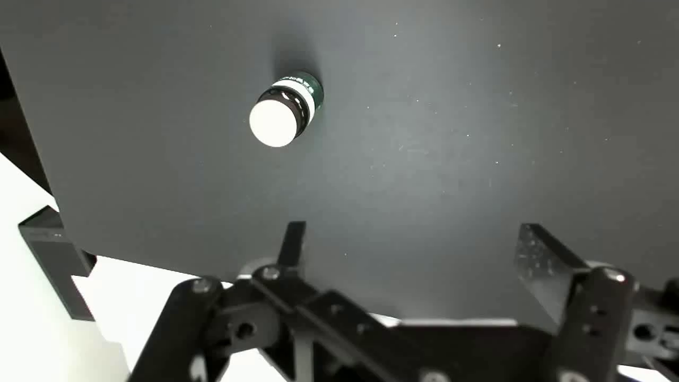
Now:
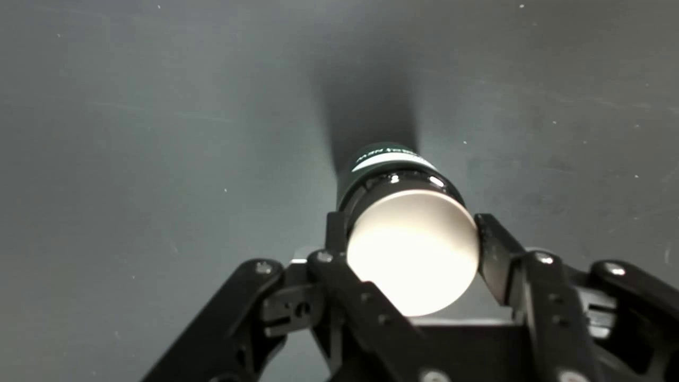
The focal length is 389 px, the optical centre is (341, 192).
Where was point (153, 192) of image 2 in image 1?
[205, 115]
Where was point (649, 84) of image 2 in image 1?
[467, 79]
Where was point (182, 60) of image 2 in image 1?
[218, 50]
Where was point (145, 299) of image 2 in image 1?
[202, 171]
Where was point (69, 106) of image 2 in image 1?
[165, 69]
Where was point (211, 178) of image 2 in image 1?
[233, 111]
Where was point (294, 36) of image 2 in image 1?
[272, 41]
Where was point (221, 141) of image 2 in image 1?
[238, 92]
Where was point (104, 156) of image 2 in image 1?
[182, 95]
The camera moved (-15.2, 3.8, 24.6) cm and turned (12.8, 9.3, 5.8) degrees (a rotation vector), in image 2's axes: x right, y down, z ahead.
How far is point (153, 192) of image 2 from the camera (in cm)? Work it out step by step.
In image 1: (205, 115)
Lens distortion: small
Without the rotation = (205, 115) rotated by (-12.8, -9.3, -5.8) degrees = (129, 219)
Shift in y = 219 - 192 = 27 px
Pixels from centre = 219 - 192 = 27 px
Depth = (focal length * move down - pixels from centre * move ahead) / shift = (389 * 3.8 - 27 * 24.6) / 27 = (1478.2 - 664.2) / 27 = 814 / 27 = 30.1 cm
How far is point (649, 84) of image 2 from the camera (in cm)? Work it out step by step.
In image 1: (467, 79)
Lens distortion: small
Without the rotation = (467, 79) rotated by (-12.8, -9.3, -5.8) degrees = (390, 163)
Shift in x = 390 - 649 = -259 px
Pixels from centre = 390 - 341 = 49 px
Depth = (focal length * move right - pixels from centre * move ahead) / shift = (389 * (-15.2) - 49 * 24.6) / (-259) = (-5912.8 - 1205.4) / (-259) = -7118.2 / (-259) = 27.5 cm
